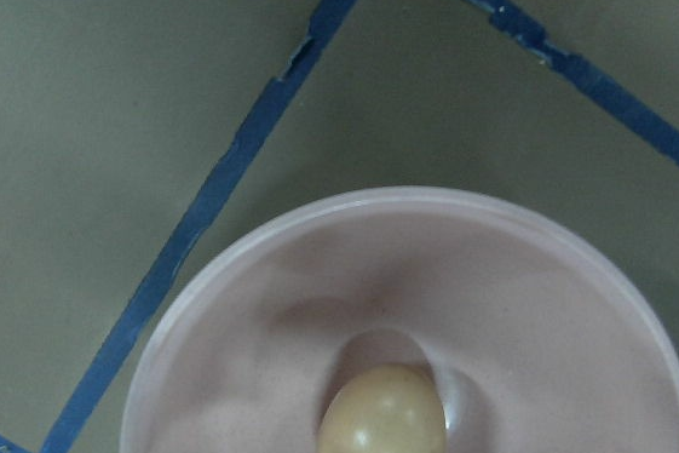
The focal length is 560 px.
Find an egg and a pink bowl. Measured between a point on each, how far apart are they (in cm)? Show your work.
Egg: pixel (383, 429), depth ≈ 17.9 cm
Pink bowl: pixel (552, 362), depth ≈ 18.1 cm
Gap across the image ≈ 5.9 cm
Depth gap = 18.1 - 17.9 = 0.2 cm
Total distance = √(gap across the image² + depth gap²) = √(5.9² + 0.2²) = 5.9 cm
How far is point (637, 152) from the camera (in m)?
0.203
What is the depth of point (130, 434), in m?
0.157
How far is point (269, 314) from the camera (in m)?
0.192
